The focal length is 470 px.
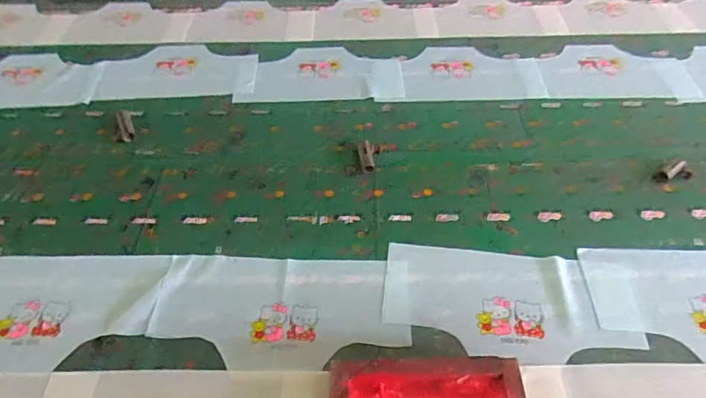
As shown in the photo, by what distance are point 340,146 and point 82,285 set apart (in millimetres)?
445

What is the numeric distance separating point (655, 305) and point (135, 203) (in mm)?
766

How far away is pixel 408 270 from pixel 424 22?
66.7cm

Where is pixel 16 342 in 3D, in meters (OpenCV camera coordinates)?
(-0.425, 0.181, 0.596)

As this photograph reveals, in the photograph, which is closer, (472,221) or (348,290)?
(348,290)

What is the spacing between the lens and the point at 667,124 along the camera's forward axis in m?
0.852

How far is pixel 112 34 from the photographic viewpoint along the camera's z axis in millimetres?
1060

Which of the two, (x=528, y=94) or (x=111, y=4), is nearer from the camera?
(x=528, y=94)

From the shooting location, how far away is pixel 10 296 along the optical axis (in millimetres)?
633

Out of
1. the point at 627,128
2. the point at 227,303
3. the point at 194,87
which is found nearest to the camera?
the point at 227,303

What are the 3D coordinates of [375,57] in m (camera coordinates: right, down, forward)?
(0.048, -0.296, 0.990)

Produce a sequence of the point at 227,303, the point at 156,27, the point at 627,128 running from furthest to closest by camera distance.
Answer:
the point at 156,27, the point at 627,128, the point at 227,303

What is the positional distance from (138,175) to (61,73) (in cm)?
40.4

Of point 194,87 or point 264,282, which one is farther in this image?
point 194,87

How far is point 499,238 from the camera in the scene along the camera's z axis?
68.9cm

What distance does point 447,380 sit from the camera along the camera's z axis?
52.9 cm

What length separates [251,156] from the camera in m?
0.815

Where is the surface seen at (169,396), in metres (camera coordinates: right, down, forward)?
(-0.213, 0.228, 0.546)

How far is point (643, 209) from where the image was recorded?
2.366 feet

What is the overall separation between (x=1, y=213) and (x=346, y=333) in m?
0.584

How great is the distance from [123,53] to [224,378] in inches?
30.49

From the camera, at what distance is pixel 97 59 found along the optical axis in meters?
1.005

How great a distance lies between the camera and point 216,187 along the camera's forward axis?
2.505ft
